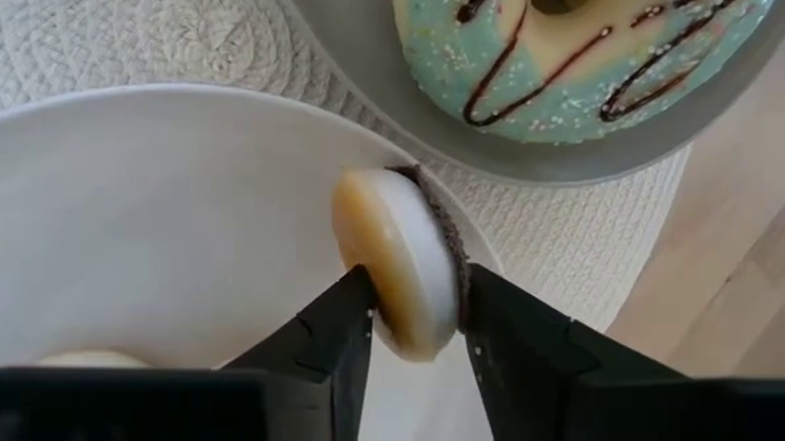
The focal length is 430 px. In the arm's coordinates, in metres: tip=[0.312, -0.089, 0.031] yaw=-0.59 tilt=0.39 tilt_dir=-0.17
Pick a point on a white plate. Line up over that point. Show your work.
White plate: at (134, 215)
Where the gripper would land: (403, 280)
Gap right in the picture ≈ -0.063 m
Gap up in the picture ≈ 0.017 m
Picture right, in the arm's axes = (cos(yaw), sin(yaw)) = (cos(-0.59), sin(-0.59)) = (0.831, -0.556)
Picture up, in the arm's axes = (-sin(yaw), cos(yaw)) = (0.556, 0.831)
Move = gap right × picture right + gap up × picture up = -0.063 × (0.831, -0.556) + 0.017 × (0.556, 0.831) = (-0.043, 0.049) m
Target = tip + move = (0.312, -0.089) + (-0.043, 0.049) = (0.269, -0.040) m
Length of the move = √((-0.043)² + 0.049²) = 0.065 m
Lined up before moving (within 0.02 m)? 0.065 ≥ 0.02, so no
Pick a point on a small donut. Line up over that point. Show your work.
Small donut: at (399, 262)
Where the gripper would land: (403, 280)
Gap right in the picture ≈ -0.009 m
Gap up in the picture ≈ 0.011 m
Picture right, in the arm's axes = (cos(yaw), sin(yaw)) = (cos(-0.59), sin(-0.59)) = (0.831, -0.556)
Picture up, in the arm's axes = (-sin(yaw), cos(yaw)) = (0.556, 0.831)
Move = gap right × picture right + gap up × picture up = -0.009 × (0.831, -0.556) + 0.011 × (0.556, 0.831) = (-0.001, 0.014) m
Target = tip + move = (0.312, -0.089) + (-0.001, 0.014) = (0.311, -0.075) m
Length of the move = √((-0.001)² + 0.014²) = 0.014 m
Lined up before moving (within 0.02 m)? 0.014 < 0.02, so yes
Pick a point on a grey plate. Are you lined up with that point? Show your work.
Grey plate: at (373, 83)
Where the gripper would land: (403, 280)
Gap right in the picture ≈ -0.001 m
Gap up in the picture ≈ 0.050 m
Picture right, in the arm's axes = (cos(yaw), sin(yaw)) = (cos(-0.59), sin(-0.59)) = (0.831, -0.556)
Picture up, in the arm's axes = (-sin(yaw), cos(yaw)) = (0.556, 0.831)
Move = gap right × picture right + gap up × picture up = -0.001 × (0.831, -0.556) + 0.050 × (0.556, 0.831) = (0.027, 0.042) m
Target = tip + move = (0.312, -0.089) + (0.027, 0.042) = (0.339, -0.047) m
Length of the move = √(0.027² + 0.042²) = 0.050 m
Lined up (within 0.02 m)? 0.050 ≥ 0.02, so no
